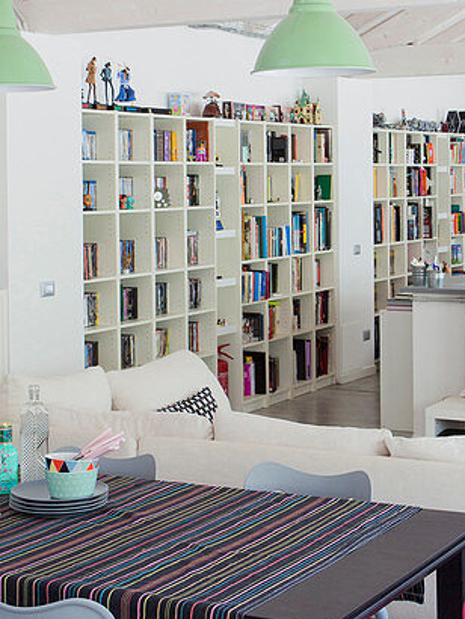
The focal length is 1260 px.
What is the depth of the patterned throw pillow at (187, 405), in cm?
642.6
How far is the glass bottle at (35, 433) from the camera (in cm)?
363.5
